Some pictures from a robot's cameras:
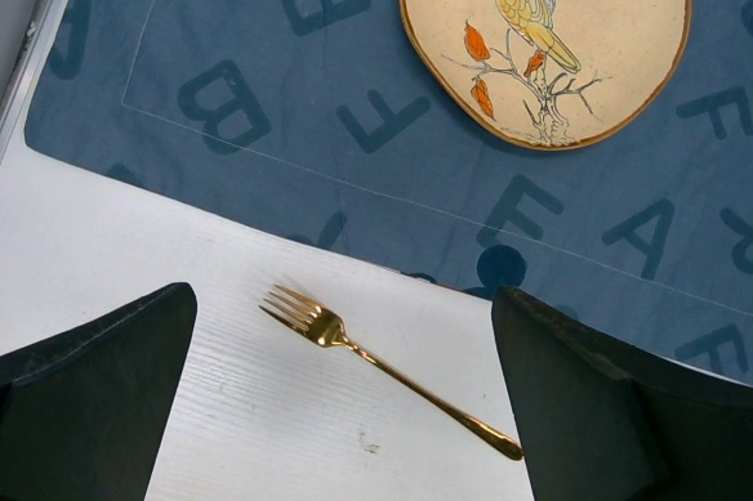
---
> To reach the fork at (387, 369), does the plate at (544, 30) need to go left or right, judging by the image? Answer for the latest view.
left
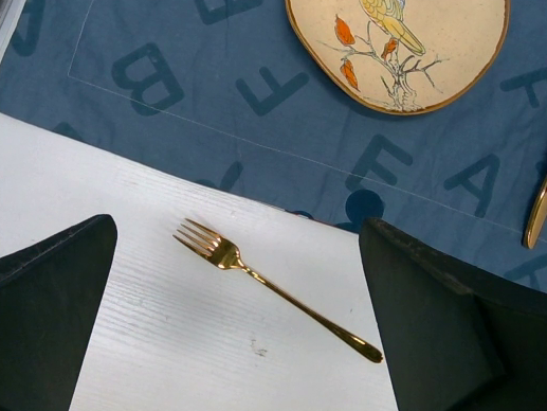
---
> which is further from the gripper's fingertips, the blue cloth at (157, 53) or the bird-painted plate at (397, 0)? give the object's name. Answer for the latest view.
the bird-painted plate
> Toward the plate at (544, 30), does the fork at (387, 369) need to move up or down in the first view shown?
up
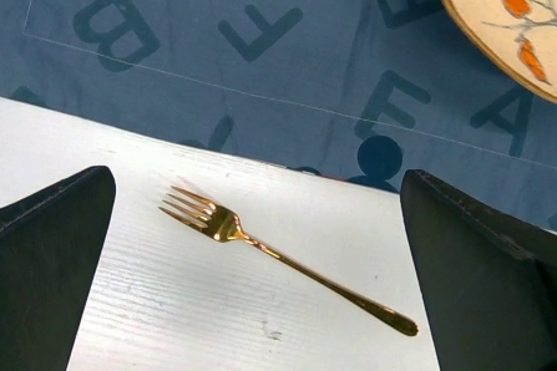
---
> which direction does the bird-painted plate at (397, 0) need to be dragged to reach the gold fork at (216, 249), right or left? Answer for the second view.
left
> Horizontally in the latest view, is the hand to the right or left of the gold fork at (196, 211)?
right
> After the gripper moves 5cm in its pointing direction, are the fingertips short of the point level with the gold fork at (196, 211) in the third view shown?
yes
